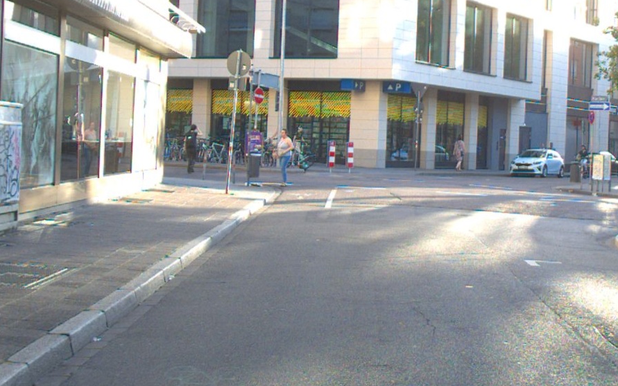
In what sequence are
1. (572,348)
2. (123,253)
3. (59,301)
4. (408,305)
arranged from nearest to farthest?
(572,348) < (59,301) < (408,305) < (123,253)

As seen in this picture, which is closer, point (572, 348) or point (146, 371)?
point (146, 371)

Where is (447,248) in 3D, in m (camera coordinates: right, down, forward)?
(1.87, 0.71, 15.15)

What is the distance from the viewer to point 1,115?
13788mm

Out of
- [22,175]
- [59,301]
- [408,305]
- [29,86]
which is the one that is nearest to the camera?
[59,301]

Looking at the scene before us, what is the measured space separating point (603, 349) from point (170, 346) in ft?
10.3

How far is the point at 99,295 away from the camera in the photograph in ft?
32.1

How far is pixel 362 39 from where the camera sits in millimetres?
49493

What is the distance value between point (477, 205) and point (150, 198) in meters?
7.48

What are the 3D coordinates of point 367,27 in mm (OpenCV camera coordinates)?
(2570, -7006, 49335)

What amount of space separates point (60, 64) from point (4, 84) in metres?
2.77

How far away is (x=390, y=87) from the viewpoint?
5060 cm

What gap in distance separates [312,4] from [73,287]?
68906mm

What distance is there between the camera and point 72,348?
25.8ft

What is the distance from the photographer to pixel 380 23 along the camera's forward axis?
161ft

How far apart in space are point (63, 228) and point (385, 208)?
361 inches

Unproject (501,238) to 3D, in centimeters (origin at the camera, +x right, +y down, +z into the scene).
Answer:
(296, 67, 1724)

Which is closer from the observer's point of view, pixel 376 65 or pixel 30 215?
pixel 30 215

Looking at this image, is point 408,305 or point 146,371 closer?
point 146,371

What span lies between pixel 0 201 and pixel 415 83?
37828 mm

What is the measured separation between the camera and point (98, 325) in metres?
8.67

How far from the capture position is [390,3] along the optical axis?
4875cm

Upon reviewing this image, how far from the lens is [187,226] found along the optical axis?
16.8 m
